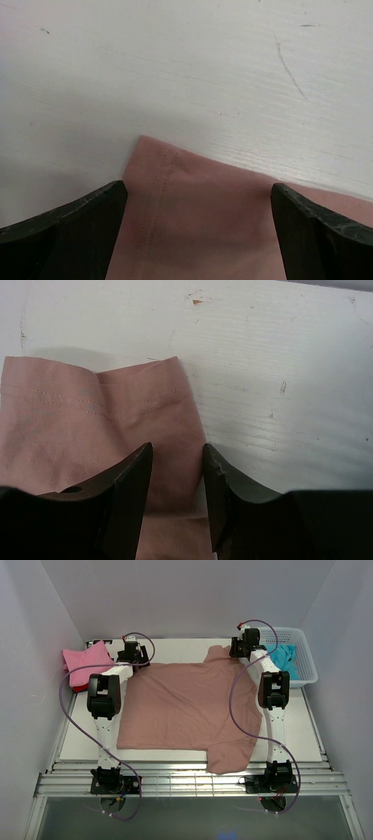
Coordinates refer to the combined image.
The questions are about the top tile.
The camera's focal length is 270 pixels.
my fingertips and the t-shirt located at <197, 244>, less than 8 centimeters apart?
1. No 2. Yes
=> 2.
